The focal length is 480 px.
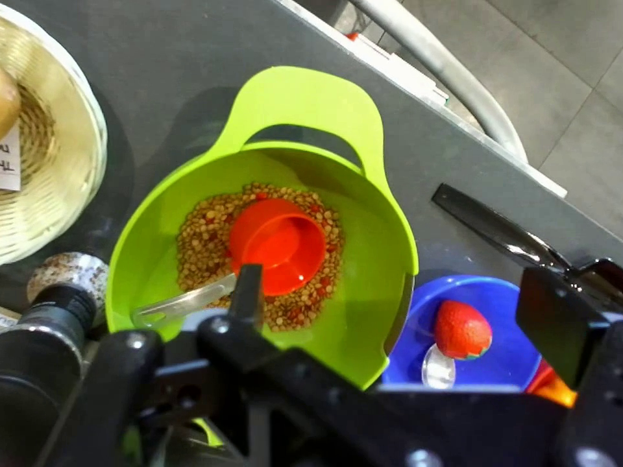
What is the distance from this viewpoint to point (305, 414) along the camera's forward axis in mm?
82

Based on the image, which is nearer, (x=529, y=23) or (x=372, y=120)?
(x=372, y=120)

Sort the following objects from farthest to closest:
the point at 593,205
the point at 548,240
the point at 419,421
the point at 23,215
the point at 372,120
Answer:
1. the point at 593,205
2. the point at 548,240
3. the point at 23,215
4. the point at 372,120
5. the point at 419,421

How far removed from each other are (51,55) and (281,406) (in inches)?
9.75

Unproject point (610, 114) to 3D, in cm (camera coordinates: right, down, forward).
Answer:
(88.2, -35.1, 141.6)

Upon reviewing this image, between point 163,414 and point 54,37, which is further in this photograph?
point 54,37

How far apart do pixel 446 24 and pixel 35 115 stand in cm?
117.3

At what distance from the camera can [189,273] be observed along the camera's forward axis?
0.347 m

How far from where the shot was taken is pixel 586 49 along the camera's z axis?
1336 millimetres

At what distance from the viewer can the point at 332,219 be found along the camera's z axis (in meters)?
0.353

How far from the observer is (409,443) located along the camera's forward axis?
2.81 inches

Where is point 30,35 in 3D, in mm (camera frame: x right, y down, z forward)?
(-148, -104, 249)

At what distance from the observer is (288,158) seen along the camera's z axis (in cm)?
30.5

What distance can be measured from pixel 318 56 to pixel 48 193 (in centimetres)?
19.9

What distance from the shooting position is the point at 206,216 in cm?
33.8

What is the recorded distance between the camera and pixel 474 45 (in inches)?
50.01

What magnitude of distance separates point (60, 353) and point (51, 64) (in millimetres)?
156

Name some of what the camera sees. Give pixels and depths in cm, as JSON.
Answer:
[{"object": "green bowl", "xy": [370, 272], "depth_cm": 34.6}]
